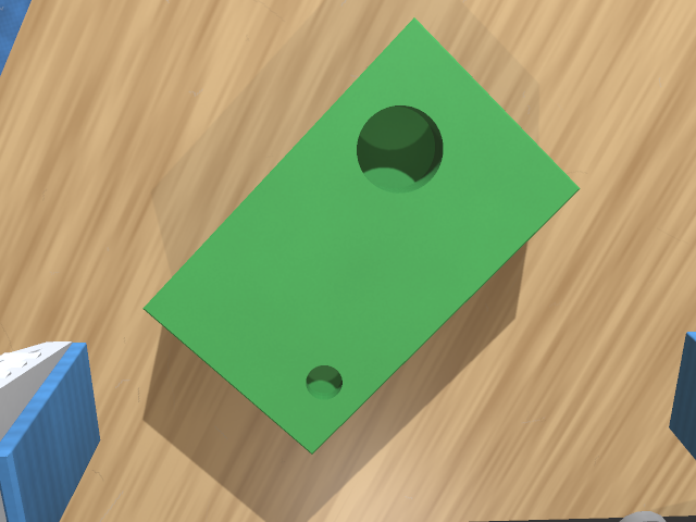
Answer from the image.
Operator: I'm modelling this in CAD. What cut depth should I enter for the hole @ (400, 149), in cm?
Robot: approx. 1.4 cm
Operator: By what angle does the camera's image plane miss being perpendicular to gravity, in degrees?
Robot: approx. 12 degrees
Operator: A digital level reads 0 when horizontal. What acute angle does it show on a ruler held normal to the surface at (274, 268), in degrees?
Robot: approx. 90 degrees
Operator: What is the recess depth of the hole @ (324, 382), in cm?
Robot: approx. 0.5 cm
